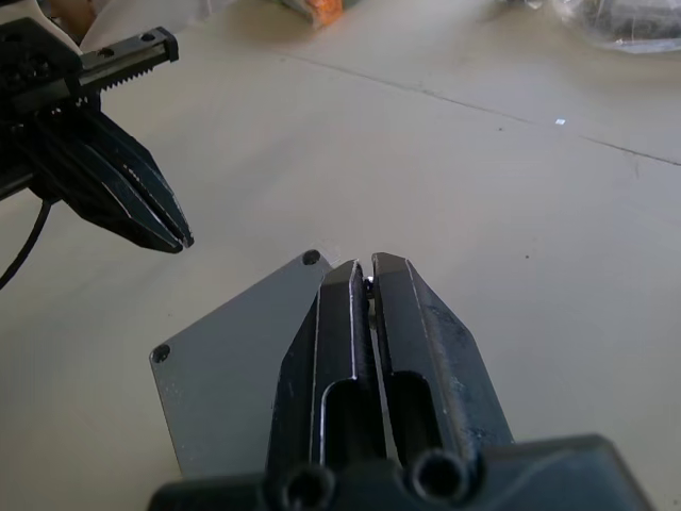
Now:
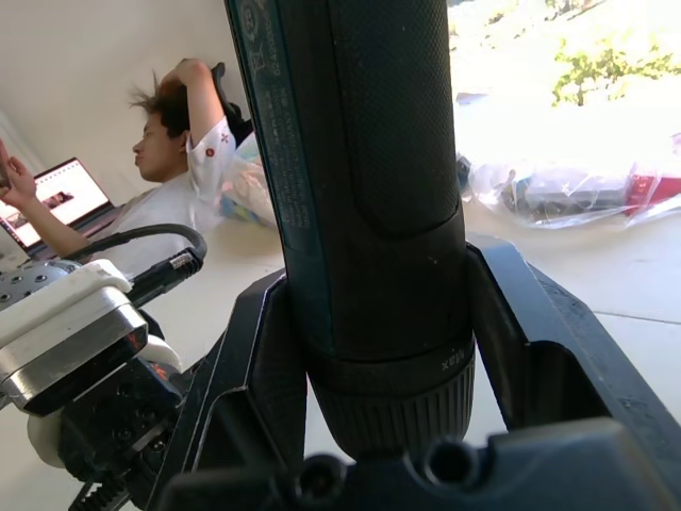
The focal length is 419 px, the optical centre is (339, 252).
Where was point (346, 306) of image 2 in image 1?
moved
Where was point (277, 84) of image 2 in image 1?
moved
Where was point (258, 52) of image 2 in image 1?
moved
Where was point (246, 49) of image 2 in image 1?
moved
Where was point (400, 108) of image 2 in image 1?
moved
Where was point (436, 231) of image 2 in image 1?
moved
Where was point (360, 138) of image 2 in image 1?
moved
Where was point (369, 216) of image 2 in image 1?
moved
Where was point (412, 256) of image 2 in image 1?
moved
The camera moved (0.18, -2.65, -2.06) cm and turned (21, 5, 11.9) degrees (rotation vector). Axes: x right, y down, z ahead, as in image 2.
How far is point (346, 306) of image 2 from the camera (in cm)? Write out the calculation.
In image 1: it moved, so can't triangulate
Estimated depth ≈ 7.2 cm
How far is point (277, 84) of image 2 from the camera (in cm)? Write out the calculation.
In image 1: it moved, so can't triangulate
Estimated depth ≈ 6.2 cm
